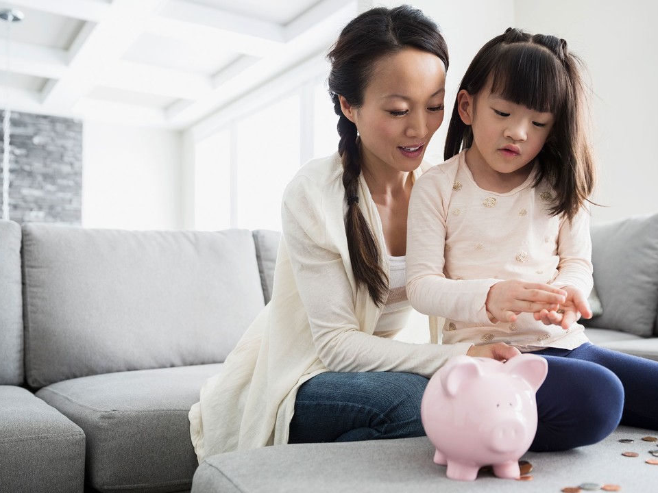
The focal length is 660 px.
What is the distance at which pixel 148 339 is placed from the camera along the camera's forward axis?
202cm

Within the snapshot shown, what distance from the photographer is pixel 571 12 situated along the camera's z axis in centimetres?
377

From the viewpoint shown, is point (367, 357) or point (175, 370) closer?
point (367, 357)

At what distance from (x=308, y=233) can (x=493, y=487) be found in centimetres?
60

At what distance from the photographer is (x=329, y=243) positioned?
47.7 inches

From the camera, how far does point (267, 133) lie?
6445 mm

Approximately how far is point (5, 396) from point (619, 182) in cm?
312

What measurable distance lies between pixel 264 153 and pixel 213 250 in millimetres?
4333

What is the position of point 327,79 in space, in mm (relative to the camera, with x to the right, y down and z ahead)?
(-4, -370, 1448)

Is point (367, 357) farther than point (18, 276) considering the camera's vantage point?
No

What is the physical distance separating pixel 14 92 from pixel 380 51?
6.56m

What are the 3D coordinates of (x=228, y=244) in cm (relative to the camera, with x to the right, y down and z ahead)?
(-36, -1, 234)

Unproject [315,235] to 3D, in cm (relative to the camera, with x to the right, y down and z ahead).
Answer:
(-2, -2, 122)

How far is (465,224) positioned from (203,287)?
118cm

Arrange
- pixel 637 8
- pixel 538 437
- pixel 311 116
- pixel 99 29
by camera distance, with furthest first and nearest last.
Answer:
pixel 311 116, pixel 99 29, pixel 637 8, pixel 538 437

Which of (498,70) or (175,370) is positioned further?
(175,370)

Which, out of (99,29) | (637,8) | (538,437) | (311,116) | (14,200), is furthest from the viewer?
(14,200)

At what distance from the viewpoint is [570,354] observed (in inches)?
45.9

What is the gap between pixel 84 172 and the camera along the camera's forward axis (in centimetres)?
756

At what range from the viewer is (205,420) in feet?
4.46

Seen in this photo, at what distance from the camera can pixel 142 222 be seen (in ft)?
26.4

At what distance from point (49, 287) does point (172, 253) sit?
409 mm

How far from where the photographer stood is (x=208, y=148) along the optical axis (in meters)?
7.69
